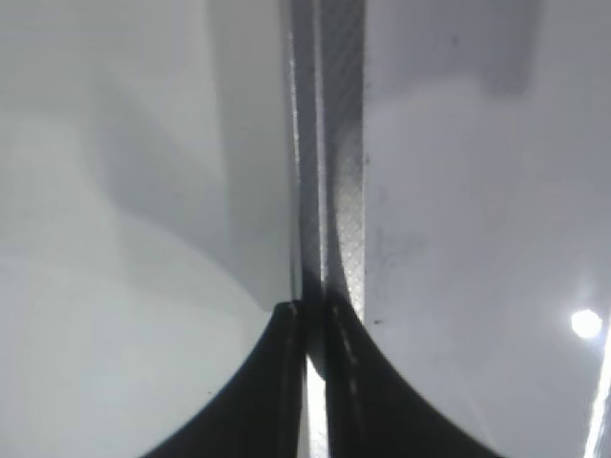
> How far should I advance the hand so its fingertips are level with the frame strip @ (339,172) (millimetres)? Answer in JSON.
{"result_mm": 13}
